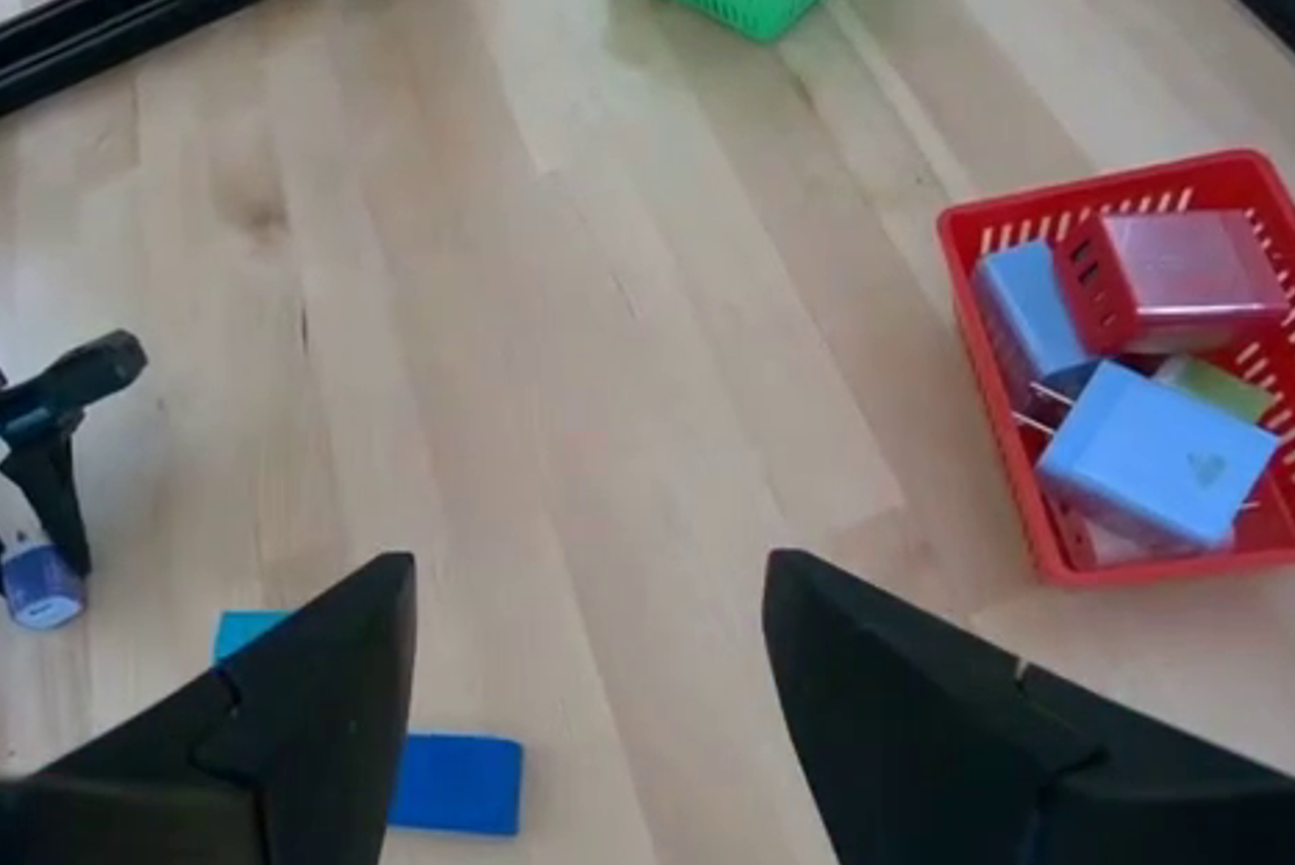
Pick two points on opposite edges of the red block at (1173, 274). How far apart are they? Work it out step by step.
Physical size ≈ 4.7 cm
Opposite edges: (1171, 216), (1176, 352)
Size in the image = √((1176 − 1171)² + (352 − 216)²) = 136 px
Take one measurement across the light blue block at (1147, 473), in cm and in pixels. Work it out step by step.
Physical size ≈ 4.9 cm
Opposite edges: (1120, 529), (1188, 394)
Size in the image = √((1188 − 1120)² + (529 − 394)²) = 151 px
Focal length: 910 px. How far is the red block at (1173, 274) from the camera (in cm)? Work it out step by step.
Depth = focal length × physical size ÷ size in the image = 910 × 4.7 ÷ 136 = 31.4 cm
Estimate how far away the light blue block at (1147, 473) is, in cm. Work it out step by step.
Depth = focal length × physical size ÷ size in the image = 910 × 4.9 ÷ 151 = 29.5 cm
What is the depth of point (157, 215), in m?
0.56
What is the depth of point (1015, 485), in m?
0.32
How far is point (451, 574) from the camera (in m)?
0.40
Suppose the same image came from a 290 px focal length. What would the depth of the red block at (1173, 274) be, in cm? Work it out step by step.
Depth = focal length × physical size ÷ size in the image = 290 × 4.7 ÷ 136 = 10.0 cm
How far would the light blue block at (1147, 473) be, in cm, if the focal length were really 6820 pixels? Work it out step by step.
Depth = focal length × physical size ÷ size in the image = 6820 × 4.9 ÷ 151 = 221.3 cm
